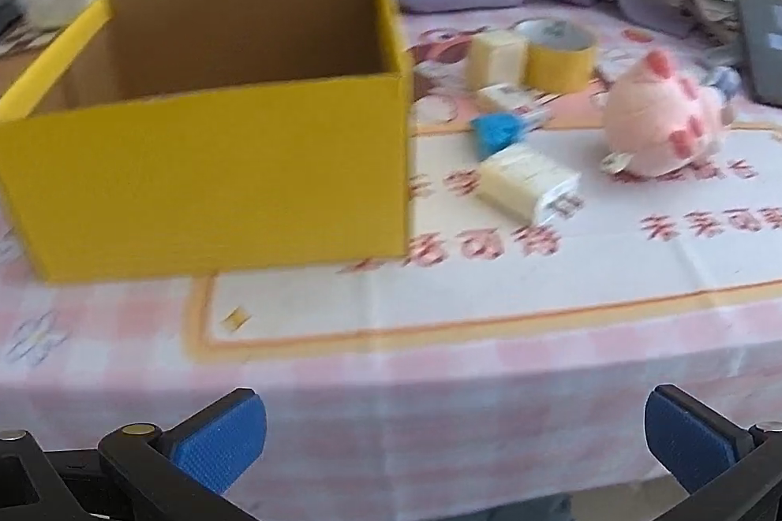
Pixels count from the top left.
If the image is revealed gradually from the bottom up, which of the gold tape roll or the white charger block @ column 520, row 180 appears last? the gold tape roll
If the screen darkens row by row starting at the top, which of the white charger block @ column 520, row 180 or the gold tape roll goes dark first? the gold tape roll
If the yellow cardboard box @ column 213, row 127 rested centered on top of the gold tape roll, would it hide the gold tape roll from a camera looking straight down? yes
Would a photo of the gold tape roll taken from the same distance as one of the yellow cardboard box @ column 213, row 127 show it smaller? yes
